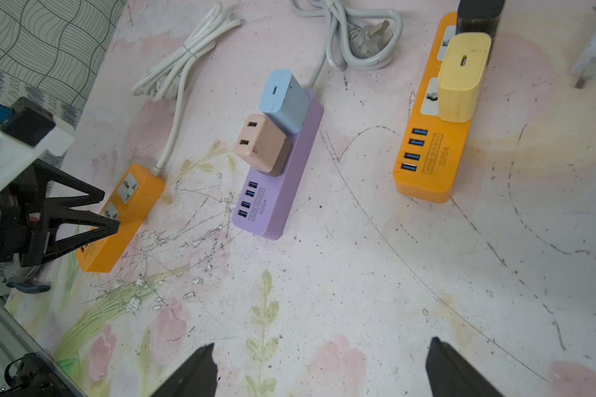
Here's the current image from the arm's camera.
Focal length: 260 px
Q: I'm about to grab the yellow plug seen at (465,61). How wide is it in centimeters? Return JSON.
A: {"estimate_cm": 2.9}
Q: distance from camera to the yellow plug seen at (465,61) in centimeters? Return JSON.
A: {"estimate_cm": 18.6}
